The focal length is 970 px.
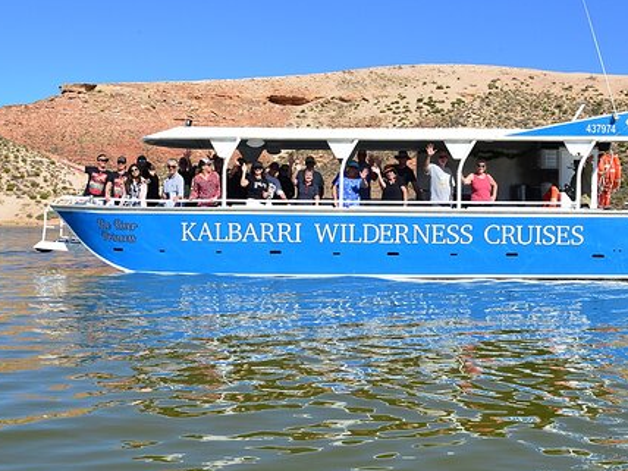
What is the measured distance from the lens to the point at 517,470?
512 centimetres

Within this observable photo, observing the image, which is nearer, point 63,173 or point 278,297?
point 278,297

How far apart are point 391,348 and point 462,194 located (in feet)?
29.9

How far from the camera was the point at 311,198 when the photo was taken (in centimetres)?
1711

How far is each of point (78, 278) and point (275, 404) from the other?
11.0 meters

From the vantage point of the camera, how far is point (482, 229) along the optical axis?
1621 cm

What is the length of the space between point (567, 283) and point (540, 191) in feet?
8.37

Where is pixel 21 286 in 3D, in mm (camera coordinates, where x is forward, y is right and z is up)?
(15335, -4580, -800)

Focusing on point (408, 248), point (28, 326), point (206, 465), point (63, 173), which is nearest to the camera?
point (206, 465)

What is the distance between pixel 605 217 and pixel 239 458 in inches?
481

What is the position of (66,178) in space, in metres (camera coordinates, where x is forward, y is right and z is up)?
(68.66, -17.41, 4.04)

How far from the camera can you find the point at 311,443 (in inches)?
221

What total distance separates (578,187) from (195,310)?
776cm

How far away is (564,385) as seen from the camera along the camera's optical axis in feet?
24.3

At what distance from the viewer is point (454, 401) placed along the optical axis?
677cm

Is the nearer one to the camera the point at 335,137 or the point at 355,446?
the point at 355,446

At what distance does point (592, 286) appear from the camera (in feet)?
51.7

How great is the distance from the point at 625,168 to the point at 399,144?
42.1m

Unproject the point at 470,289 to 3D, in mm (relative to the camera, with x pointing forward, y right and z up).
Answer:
(14936, 2418, -839)

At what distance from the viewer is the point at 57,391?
7.04 m

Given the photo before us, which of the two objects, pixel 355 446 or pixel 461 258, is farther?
pixel 461 258

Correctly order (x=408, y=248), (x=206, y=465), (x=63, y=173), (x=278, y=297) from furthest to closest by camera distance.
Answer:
1. (x=63, y=173)
2. (x=408, y=248)
3. (x=278, y=297)
4. (x=206, y=465)

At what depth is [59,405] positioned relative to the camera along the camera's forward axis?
6562 mm
